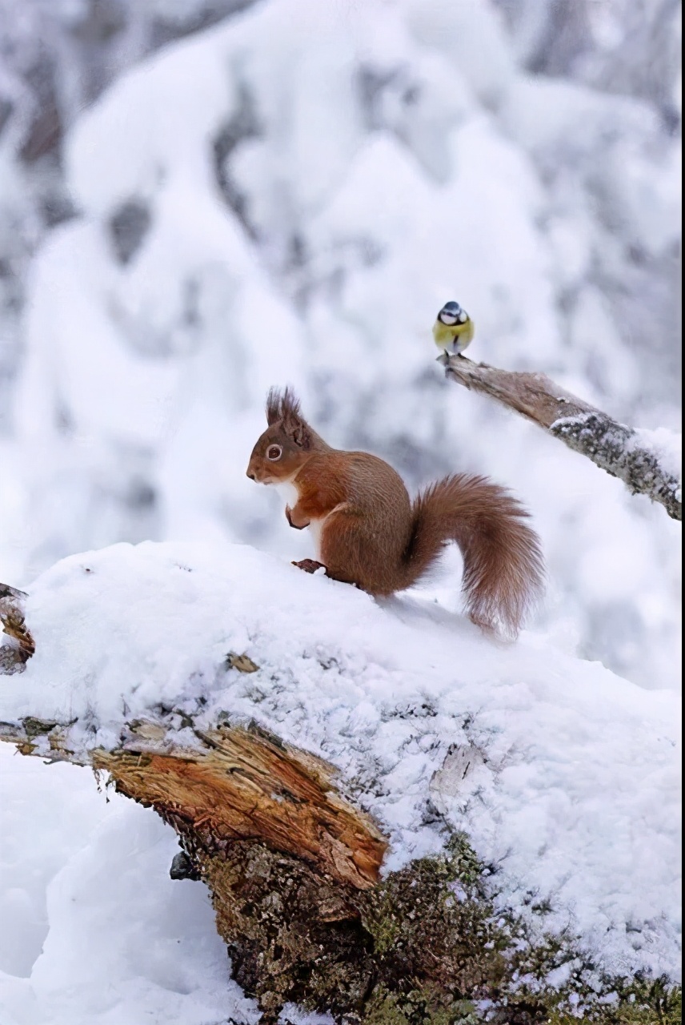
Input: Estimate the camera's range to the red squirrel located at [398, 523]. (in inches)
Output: 38.0 inches
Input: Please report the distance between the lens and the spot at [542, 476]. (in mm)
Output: 1130 millimetres
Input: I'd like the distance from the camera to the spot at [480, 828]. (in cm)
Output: 82.4 centimetres
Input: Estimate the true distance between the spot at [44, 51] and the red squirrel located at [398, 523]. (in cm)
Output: 48.7 centimetres
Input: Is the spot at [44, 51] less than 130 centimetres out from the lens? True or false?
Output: True
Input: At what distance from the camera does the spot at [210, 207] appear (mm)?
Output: 1138 millimetres
